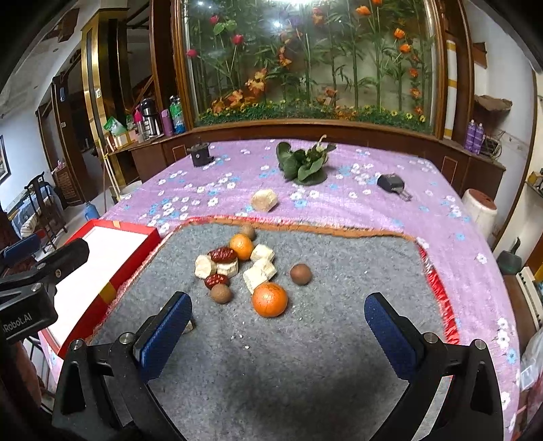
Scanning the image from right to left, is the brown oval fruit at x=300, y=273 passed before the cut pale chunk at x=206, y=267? yes
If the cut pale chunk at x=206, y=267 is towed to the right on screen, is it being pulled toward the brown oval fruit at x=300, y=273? yes
